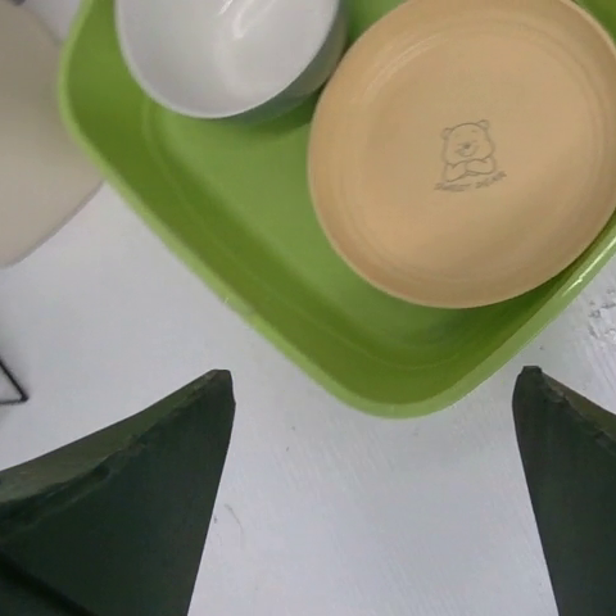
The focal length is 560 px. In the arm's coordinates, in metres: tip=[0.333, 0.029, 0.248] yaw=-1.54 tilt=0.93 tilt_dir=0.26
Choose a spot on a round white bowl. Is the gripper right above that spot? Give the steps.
Round white bowl: pixel (227, 58)
Going straight down, the gripper lands at: (474, 344)
Error right in the picture ~ -0.182 m
Error up in the picture ~ 0.212 m
Picture right, in the arm's axes = (cos(yaw), sin(yaw)) = (cos(-1.54), sin(-1.54)) = (0.031, -1.000)
Picture up, in the arm's axes = (-sin(yaw), cos(yaw)) = (1.000, 0.031)
Move = error right * picture right + error up * picture up = -0.182 * (0.031, -1.000) + 0.212 * (1.000, 0.031) = (0.206, 0.189) m
Target = tip + move = (0.333, 0.029) + (0.206, 0.189) = (0.539, 0.218) m
Distance to move = sqrt(0.206**2 + 0.189**2) = 0.280 m
Lined up (within 0.02 m)? 0.280 >= 0.02, so no
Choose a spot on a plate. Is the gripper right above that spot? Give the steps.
Plate: pixel (474, 141)
Going straight down, the gripper lands at: (474, 344)
Error right in the picture ~ 0.002 m
Error up in the picture ~ 0.128 m
Picture right, in the arm's axes = (cos(yaw), sin(yaw)) = (cos(-1.54), sin(-1.54)) = (0.031, -1.000)
Picture up, in the arm's axes = (-sin(yaw), cos(yaw)) = (1.000, 0.031)
Move = error right * picture right + error up * picture up = 0.002 * (0.031, -1.000) + 0.128 * (1.000, 0.031) = (0.128, 0.002) m
Target = tip + move = (0.333, 0.029) + (0.128, 0.002) = (0.461, 0.031) m
Distance to move = sqrt(0.128**2 + 0.002**2) = 0.128 m
Lined up (within 0.02 m)? 0.128 >= 0.02, so no
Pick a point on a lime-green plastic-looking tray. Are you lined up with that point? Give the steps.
Lime-green plastic-looking tray: pixel (208, 173)
Going straight down, the gripper lands at: (474, 344)
Error right in the picture ~ -0.202 m
Error up in the picture ~ 0.128 m
Picture right, in the arm's axes = (cos(yaw), sin(yaw)) = (cos(-1.54), sin(-1.54)) = (0.031, -1.000)
Picture up, in the arm's axes = (-sin(yaw), cos(yaw)) = (1.000, 0.031)
Move = error right * picture right + error up * picture up = -0.202 * (0.031, -1.000) + 0.128 * (1.000, 0.031) = (0.122, 0.206) m
Target = tip + move = (0.333, 0.029) + (0.122, 0.206) = (0.455, 0.235) m
Distance to move = sqrt(0.122**2 + 0.206**2) = 0.239 m
Lined up (within 0.02 m)? 0.239 >= 0.02, so no
